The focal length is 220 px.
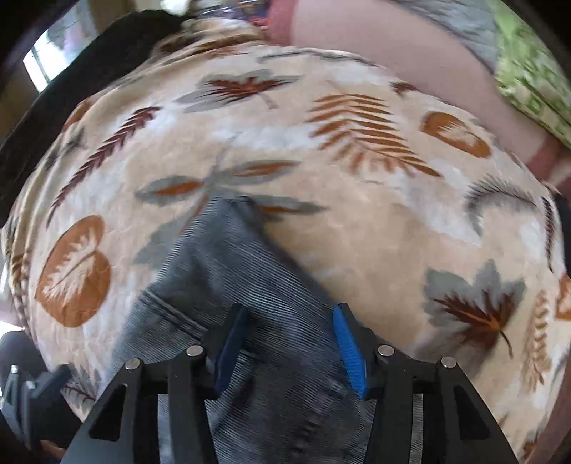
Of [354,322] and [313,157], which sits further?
[313,157]

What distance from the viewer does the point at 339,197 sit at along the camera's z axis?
16.4 cm

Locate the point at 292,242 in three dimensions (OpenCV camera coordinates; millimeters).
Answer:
(2, -7, 154)

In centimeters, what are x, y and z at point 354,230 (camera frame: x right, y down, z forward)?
(4.8, -1.6, 15.6)

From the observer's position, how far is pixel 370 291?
0.14 meters

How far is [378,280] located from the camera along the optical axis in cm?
14.6

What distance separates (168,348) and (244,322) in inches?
1.99

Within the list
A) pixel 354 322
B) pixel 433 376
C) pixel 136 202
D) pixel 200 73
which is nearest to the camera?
pixel 433 376

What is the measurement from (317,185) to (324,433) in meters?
0.17

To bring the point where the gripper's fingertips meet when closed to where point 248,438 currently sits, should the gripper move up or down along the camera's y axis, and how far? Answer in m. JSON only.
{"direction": "down", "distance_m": 0.064}

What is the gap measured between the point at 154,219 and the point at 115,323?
0.09 m

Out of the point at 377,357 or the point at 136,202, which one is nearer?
the point at 377,357

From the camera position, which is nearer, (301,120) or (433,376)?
(433,376)

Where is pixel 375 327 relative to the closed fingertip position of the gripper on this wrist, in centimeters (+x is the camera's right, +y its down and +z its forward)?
(5.8, 1.5, 0.6)

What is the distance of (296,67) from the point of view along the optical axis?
240mm

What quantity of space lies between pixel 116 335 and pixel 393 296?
0.21 metres

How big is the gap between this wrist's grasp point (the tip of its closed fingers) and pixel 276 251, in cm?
3.8

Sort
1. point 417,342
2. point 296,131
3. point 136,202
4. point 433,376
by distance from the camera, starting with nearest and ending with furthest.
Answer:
1. point 433,376
2. point 417,342
3. point 136,202
4. point 296,131

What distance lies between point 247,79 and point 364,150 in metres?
0.19

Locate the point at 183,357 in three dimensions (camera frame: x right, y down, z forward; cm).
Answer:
(-3.9, 3.9, 6.9)

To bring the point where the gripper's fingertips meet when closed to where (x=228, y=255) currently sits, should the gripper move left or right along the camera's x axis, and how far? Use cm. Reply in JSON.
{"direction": "left", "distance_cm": 3.8}

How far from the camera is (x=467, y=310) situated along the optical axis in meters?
0.14

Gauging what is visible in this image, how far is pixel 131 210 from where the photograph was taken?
0.516 ft

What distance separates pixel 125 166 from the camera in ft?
0.57

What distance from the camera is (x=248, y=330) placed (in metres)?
0.11

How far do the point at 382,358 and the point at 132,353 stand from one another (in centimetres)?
13.7

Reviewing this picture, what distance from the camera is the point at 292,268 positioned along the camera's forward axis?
0.424 ft
